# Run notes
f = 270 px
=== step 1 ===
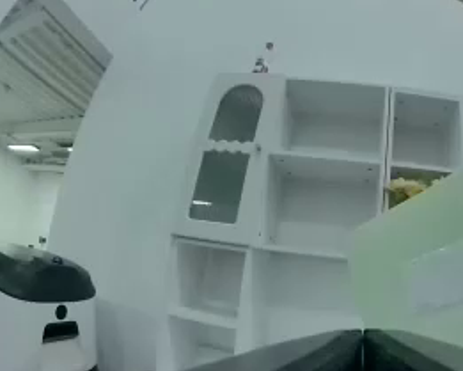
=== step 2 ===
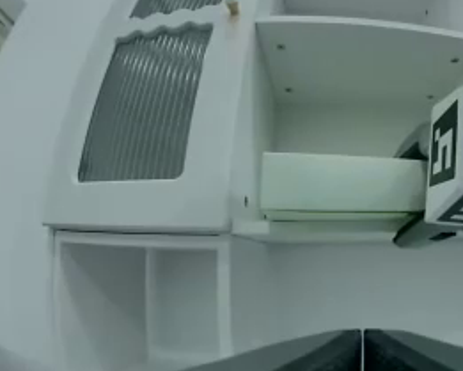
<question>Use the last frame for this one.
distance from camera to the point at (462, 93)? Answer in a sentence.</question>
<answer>The camera is 0.4 feet from the point at (462, 93).</answer>
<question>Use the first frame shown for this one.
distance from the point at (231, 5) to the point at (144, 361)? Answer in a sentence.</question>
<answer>I'd say 6.8 feet.</answer>
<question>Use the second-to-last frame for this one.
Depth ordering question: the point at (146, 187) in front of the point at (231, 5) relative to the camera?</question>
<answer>Yep.</answer>
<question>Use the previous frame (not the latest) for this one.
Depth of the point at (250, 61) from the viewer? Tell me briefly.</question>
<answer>Looks like 4.7 feet.</answer>
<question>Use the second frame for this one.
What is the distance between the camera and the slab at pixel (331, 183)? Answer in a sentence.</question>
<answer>It's 0.9 feet away.</answer>
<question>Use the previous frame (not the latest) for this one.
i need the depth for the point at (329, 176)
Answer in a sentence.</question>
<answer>I'd estimate 3.2 feet.</answer>
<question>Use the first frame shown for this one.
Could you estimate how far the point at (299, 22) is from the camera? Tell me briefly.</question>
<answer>Somewhere near 4.7 feet.</answer>
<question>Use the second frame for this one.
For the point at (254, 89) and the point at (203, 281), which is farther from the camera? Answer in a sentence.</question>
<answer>The point at (203, 281) lies farther out.</answer>
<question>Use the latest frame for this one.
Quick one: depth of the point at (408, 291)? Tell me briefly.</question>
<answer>Approximately 1.4 feet.</answer>
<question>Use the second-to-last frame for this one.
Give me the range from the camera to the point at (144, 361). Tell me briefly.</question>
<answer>About 4.0 feet from the camera.</answer>
